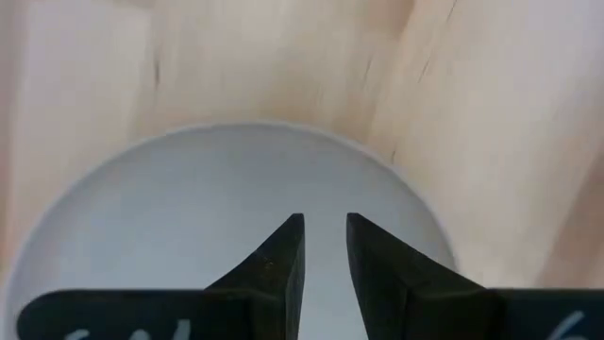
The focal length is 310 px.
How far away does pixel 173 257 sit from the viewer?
5.18 inches

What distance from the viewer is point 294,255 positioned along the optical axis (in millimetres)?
74

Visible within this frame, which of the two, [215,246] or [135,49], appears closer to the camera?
[135,49]

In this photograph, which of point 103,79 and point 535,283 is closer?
point 103,79

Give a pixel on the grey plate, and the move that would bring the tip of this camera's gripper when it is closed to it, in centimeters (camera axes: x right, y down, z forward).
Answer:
[226, 217], offset (-4.2, 0.1, 2.0)

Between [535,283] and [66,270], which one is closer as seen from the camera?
[66,270]

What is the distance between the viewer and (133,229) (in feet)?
0.416

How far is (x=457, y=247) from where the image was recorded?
145 mm

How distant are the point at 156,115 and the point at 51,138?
4.0 centimetres

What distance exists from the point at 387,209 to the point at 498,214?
0.056 m

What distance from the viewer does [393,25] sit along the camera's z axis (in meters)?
0.116

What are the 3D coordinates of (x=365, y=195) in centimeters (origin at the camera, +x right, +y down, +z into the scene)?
(2.8, 1.0, 13.3)

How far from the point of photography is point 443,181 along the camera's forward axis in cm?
13.5

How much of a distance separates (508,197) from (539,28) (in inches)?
2.84

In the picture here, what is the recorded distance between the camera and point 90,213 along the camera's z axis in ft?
0.404

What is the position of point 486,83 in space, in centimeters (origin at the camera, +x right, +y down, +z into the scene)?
(7.7, -3.7, 12.6)

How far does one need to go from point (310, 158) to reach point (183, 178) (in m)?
0.052

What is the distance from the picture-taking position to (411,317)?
0.060 meters
